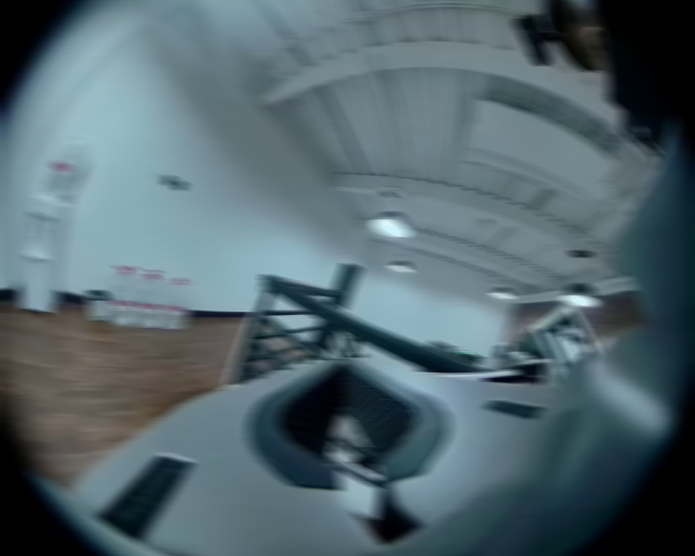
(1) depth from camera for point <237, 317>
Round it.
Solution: 2.1 meters
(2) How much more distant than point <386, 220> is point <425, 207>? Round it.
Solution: 1.1 meters
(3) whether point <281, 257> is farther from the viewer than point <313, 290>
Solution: yes
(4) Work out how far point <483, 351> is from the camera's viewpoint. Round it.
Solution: 4.7 meters
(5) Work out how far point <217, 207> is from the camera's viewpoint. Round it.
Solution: 1.5 meters
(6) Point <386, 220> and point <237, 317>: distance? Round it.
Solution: 2.5 meters
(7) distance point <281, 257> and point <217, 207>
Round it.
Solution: 1.3 meters
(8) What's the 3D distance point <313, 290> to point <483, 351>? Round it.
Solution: 6.9 meters
